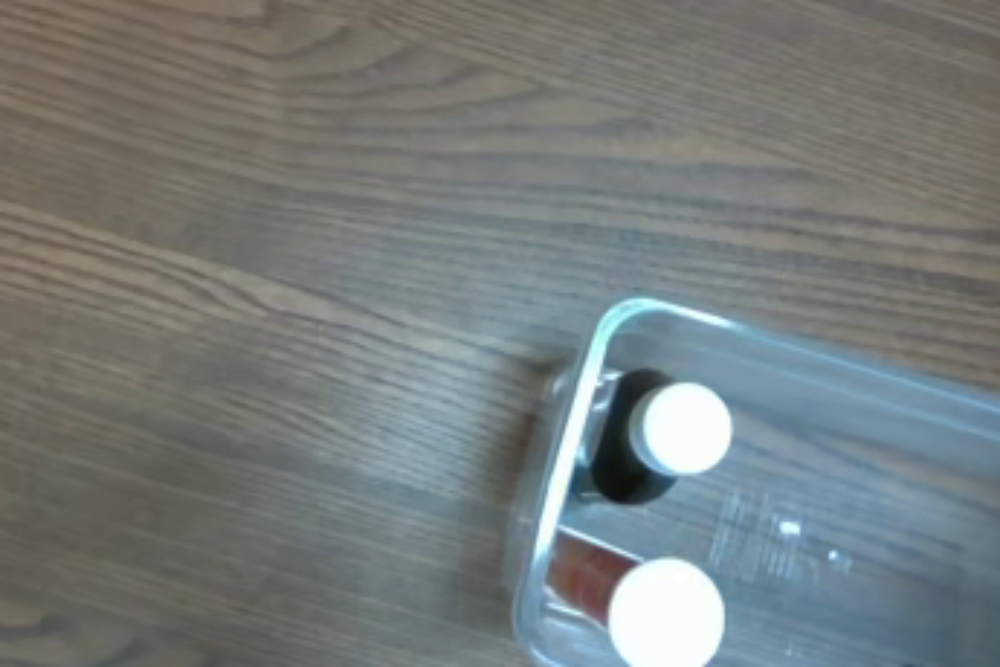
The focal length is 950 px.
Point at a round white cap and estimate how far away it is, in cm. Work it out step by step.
Location: (665, 622)
Endpoints: (610, 617), (723, 617)
Size in pixels = 723 - 610 = 113 px
Actual size: about 3.3 cm
Distance = focal length * actual size / size in pixels = 950 * 3.3 / 113 = 27.7 cm
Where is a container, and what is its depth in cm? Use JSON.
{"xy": [923, 526], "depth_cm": 43.0}
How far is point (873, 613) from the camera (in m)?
0.424
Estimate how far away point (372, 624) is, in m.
0.403
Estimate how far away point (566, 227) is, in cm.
42.9
